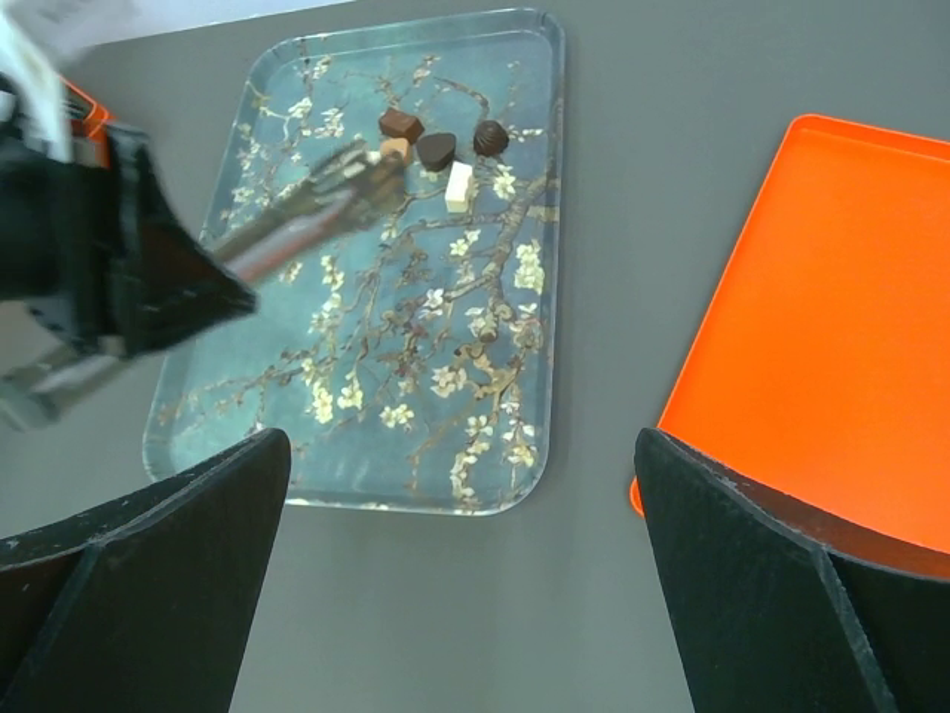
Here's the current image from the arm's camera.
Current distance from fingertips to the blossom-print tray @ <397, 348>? roughly 293 mm
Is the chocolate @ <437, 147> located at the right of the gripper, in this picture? no
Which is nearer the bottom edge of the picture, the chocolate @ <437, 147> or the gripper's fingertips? the gripper's fingertips
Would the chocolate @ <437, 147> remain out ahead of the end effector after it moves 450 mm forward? no
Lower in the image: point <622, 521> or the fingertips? point <622, 521>
